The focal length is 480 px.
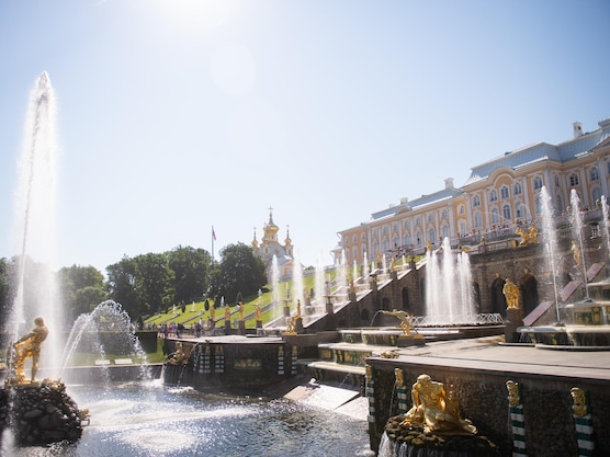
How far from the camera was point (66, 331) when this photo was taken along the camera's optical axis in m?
42.0

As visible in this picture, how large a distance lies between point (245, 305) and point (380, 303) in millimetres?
32096

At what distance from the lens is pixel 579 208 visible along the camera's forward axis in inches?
1785

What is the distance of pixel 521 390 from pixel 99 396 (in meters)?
20.4

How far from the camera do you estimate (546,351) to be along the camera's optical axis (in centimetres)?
1218

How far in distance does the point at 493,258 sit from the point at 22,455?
2544cm

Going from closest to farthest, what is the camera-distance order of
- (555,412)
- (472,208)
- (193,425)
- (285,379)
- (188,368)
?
(555,412) → (193,425) → (285,379) → (188,368) → (472,208)

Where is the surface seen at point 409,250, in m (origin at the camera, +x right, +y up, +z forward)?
(11.08, -2.33, 50.90)

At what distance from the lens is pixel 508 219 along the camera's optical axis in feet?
177

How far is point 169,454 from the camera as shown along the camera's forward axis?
12311 mm

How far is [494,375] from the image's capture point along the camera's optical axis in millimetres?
9075

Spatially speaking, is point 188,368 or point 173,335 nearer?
point 188,368

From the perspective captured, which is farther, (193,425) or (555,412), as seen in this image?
(193,425)

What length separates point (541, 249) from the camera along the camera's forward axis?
87.4 feet

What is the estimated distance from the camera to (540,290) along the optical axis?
26524 millimetres

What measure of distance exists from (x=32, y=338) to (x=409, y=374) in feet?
38.1

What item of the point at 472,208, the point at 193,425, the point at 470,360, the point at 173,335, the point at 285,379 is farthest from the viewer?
the point at 472,208

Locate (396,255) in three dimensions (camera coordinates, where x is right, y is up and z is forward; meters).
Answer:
(10.43, -3.14, 54.73)

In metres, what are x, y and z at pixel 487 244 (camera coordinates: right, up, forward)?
(11.71, -1.06, 30.93)

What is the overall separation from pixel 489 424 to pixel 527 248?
20521 mm

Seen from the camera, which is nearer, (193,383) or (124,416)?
(124,416)

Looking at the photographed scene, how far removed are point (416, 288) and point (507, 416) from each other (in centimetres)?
2493

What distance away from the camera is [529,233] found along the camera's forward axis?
91.1 ft
